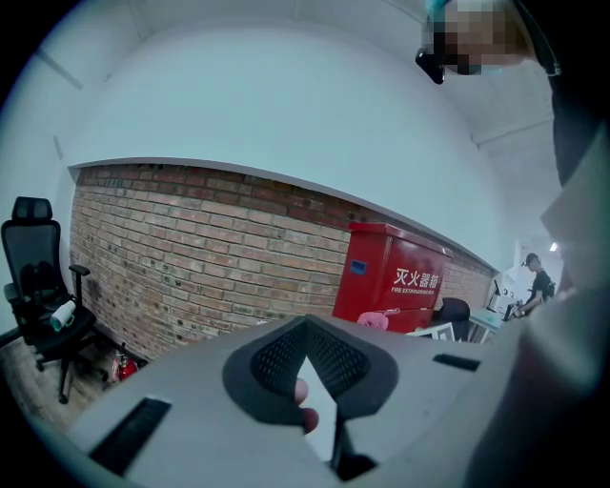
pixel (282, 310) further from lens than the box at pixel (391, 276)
yes
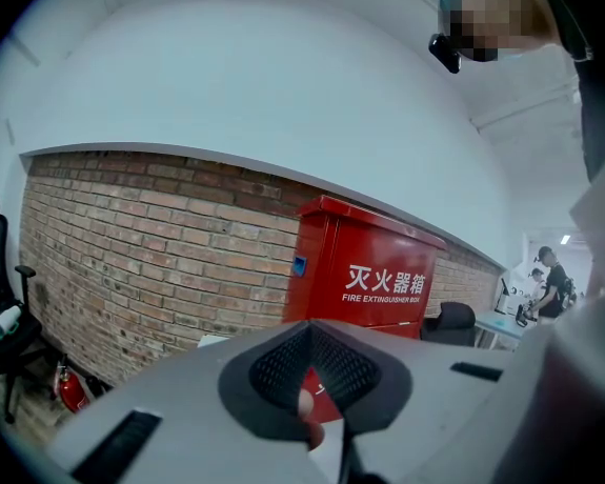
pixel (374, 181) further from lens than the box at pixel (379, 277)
yes
